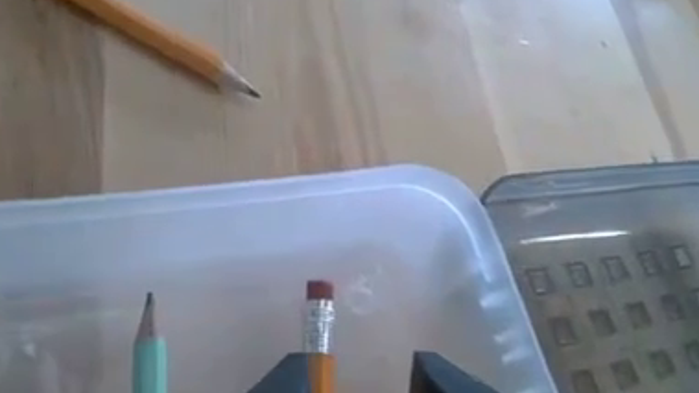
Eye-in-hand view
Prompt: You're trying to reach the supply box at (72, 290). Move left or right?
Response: Left.

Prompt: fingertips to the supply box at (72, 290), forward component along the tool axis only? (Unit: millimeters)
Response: Roughly 35 millimetres.

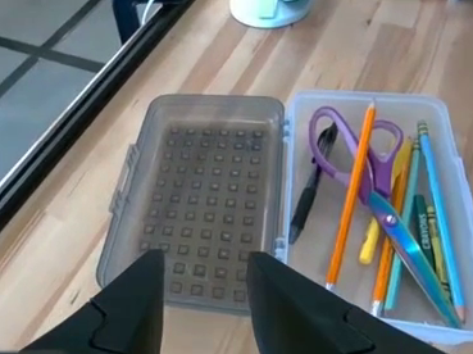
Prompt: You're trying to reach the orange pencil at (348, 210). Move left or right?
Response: Right.

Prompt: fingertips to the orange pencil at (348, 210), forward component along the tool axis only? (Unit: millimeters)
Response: Roughly 210 millimetres.

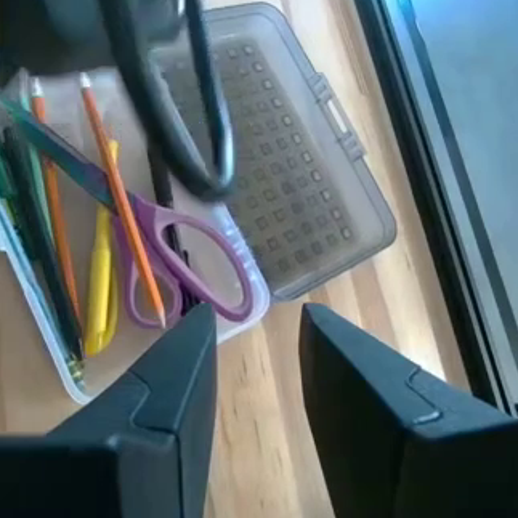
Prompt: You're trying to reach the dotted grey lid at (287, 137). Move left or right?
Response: Right.

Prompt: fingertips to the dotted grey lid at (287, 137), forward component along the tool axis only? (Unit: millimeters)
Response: Roughly 321 millimetres.

